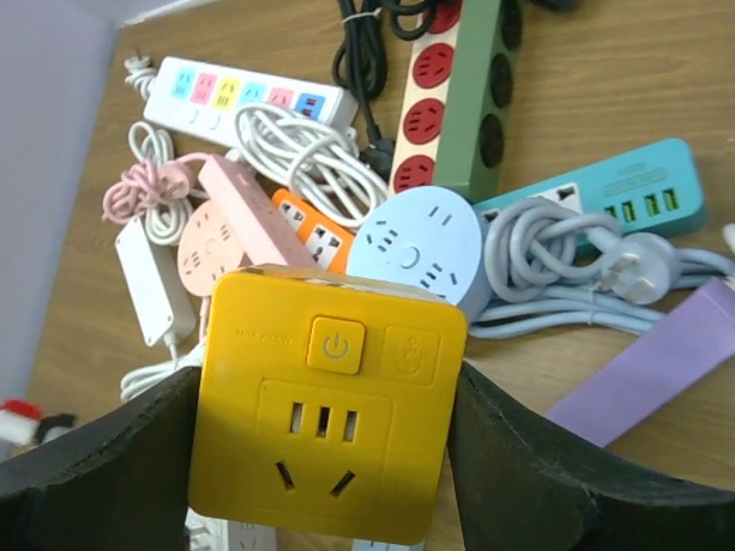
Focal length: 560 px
> Please tell me the depth of the round pale blue socket @ <415, 250> as seen from the camera. (in inches) Number only.
14.0
> Of the teal strip @ <610, 193> and the yellow cube socket @ <327, 405>, which sits deeper in the scene?
teal strip
> Give an estimate of the distance between the yellow cube socket @ <327, 405> and the round pale blue socket @ <415, 250>. (in inches) Number only.
9.4
> how far away is point <477, 152> from the camera in this shot
(in inches) Number only.
14.9
> How far away from the viewer does point <102, 78> sit? (in inches) Number only.
33.3
> Has point <50, 11> got more than 10 inches of space between it and the camera?
yes
> i need the depth for point <179, 168>
(in inches) Number only.
21.2
> Tell me the distance between the camera and point <409, 388>. (in inches) Number only.
5.0
